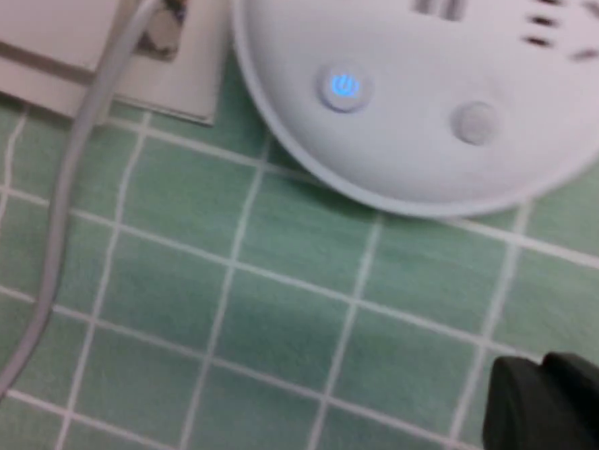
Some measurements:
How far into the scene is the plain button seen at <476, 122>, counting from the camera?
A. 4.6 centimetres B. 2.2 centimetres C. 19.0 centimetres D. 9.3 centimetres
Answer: C. 19.0 centimetres
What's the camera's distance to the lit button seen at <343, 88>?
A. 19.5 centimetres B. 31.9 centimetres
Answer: A. 19.5 centimetres
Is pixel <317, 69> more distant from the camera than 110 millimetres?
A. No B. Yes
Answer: B. Yes
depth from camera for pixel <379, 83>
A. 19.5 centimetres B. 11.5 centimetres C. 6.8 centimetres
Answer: A. 19.5 centimetres
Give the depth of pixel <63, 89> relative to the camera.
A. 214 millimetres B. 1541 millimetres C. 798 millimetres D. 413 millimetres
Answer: A. 214 millimetres
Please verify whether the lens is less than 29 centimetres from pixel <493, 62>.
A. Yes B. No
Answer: A. Yes
